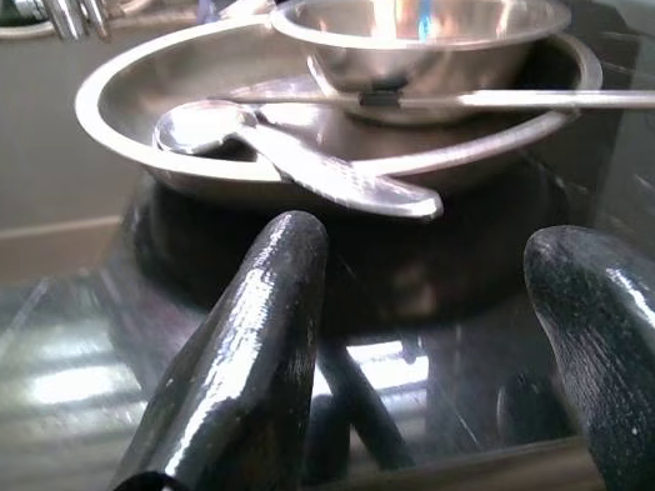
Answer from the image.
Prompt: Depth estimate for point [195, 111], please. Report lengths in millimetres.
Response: 205 millimetres

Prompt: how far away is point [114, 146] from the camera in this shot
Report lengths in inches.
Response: 5.8 inches

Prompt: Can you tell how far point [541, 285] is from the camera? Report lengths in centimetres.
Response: 8.8 centimetres

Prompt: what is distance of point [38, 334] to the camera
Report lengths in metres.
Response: 0.137 metres

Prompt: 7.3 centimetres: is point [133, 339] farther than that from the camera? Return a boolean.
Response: true

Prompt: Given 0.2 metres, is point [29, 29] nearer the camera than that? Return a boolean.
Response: false

